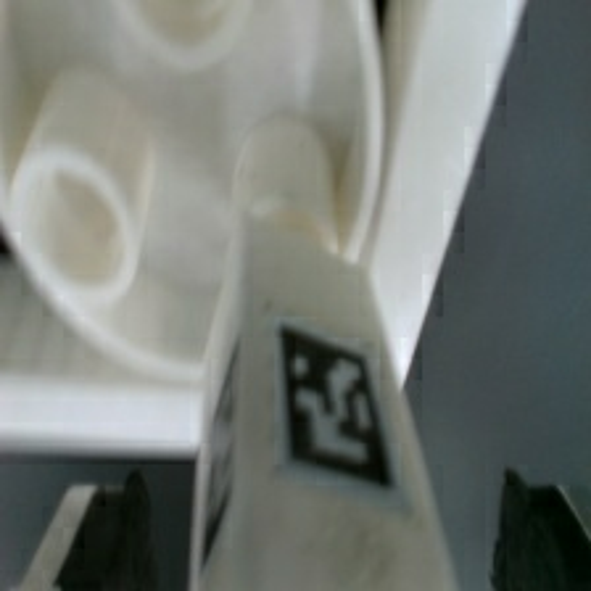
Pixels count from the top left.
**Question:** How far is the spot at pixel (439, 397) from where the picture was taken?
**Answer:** 196 mm.

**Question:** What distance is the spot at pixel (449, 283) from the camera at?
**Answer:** 167 mm.

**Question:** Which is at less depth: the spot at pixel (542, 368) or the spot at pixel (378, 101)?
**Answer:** The spot at pixel (378, 101).

